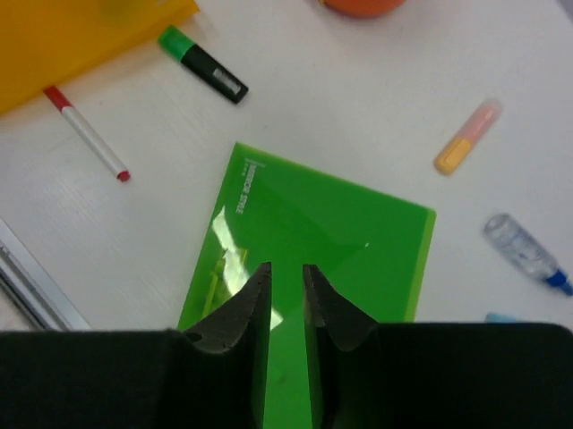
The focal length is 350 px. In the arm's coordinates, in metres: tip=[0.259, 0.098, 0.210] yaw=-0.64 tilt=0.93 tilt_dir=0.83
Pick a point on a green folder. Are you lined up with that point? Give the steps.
Green folder: pixel (285, 214)
Spot straight below the gripper: (259, 256)
Error right in the image: about 0.027 m
Error up in the image: about 0.045 m
Image right, in the arm's axes = (cos(yaw), sin(yaw)) = (cos(-0.64), sin(-0.64)) = (0.802, -0.597)
Image up, in the arm's axes = (-sin(yaw), cos(yaw)) = (0.597, 0.802)
Move = error right * image right + error up * image up = 0.027 * (0.802, -0.597) + 0.045 * (0.597, 0.802) = (0.049, 0.020) m
Goal = tip + move = (0.259, 0.098) + (0.049, 0.020) = (0.308, 0.118) m
Length of the move = sqrt(0.049^2 + 0.020^2) = 0.053 m
Lined up (within 0.02 m)? 0.053 >= 0.02, so no
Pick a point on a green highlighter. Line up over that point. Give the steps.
Green highlighter: pixel (177, 45)
Spot straight below the gripper: (259, 256)
Error right in the image: about -0.086 m
Error up in the image: about 0.220 m
Image right, in the arm's axes = (cos(yaw), sin(yaw)) = (cos(-0.64), sin(-0.64)) = (0.802, -0.597)
Image up, in the arm's axes = (-sin(yaw), cos(yaw)) = (0.597, 0.802)
Move = error right * image right + error up * image up = -0.086 * (0.802, -0.597) + 0.220 * (0.597, 0.802) = (0.062, 0.228) m
Goal = tip + move = (0.259, 0.098) + (0.062, 0.228) = (0.321, 0.326) m
Length of the move = sqrt(0.062^2 + 0.228^2) = 0.236 m
Lined up before the move (within 0.02 m)? 0.236 >= 0.02, so no
